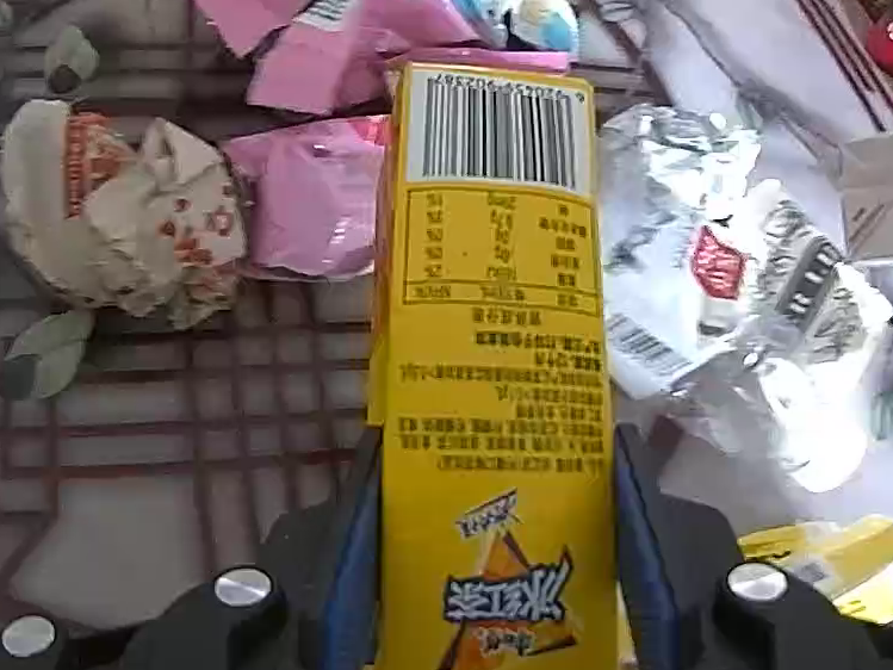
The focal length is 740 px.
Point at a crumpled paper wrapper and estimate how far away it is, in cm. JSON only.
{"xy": [113, 218], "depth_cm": 18.1}
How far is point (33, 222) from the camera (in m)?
0.18
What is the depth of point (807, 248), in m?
0.29
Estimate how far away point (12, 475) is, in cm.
18.3
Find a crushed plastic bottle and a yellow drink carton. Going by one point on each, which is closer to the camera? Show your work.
Crushed plastic bottle: pixel (746, 277), depth ≈ 25.2 cm
Yellow drink carton: pixel (491, 348), depth ≈ 11.1 cm
Comparison: 11.1 < 25.2
Closer: yellow drink carton
